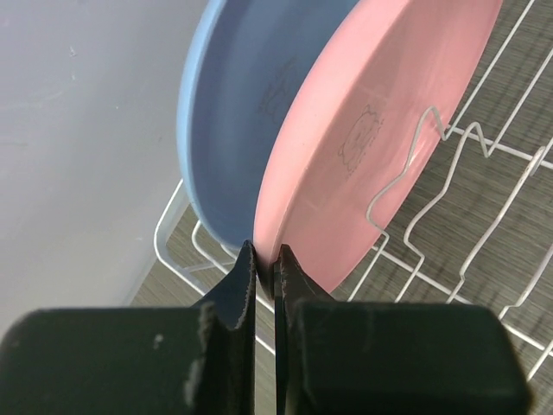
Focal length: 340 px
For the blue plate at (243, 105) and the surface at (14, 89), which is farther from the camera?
The surface at (14, 89) sits farther back.
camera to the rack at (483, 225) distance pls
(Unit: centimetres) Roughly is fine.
I'd say 26 cm.
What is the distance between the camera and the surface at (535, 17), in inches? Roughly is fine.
Close to 10 in.
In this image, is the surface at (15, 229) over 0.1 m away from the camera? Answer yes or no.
Yes.
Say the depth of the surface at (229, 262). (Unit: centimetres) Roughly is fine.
Its depth is about 34 cm.
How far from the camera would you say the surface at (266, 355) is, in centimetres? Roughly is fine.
Approximately 31 cm.
